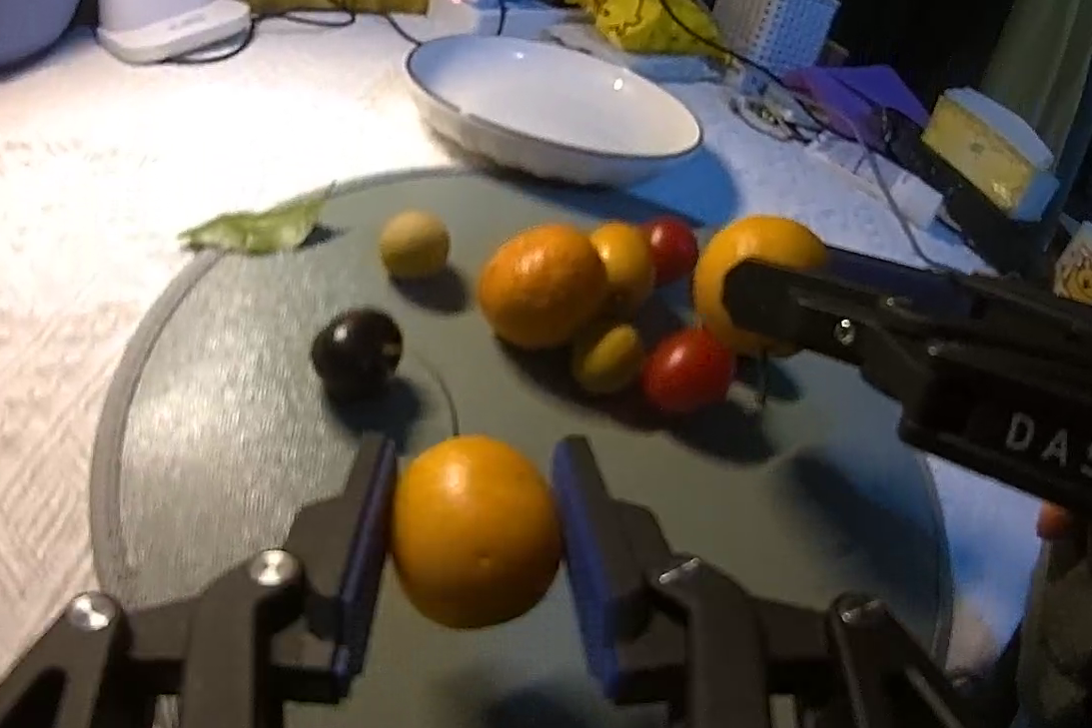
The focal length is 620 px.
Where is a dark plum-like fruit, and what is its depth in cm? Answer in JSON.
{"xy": [357, 352], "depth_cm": 17.2}
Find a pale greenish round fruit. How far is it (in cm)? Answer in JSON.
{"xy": [414, 245], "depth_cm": 21.6}
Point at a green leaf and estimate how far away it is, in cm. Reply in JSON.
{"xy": [262, 230], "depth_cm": 23.2}
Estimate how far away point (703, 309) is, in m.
0.16
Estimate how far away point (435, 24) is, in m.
0.48
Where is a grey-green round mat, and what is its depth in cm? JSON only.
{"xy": [235, 377], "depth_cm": 18.1}
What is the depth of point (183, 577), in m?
0.13
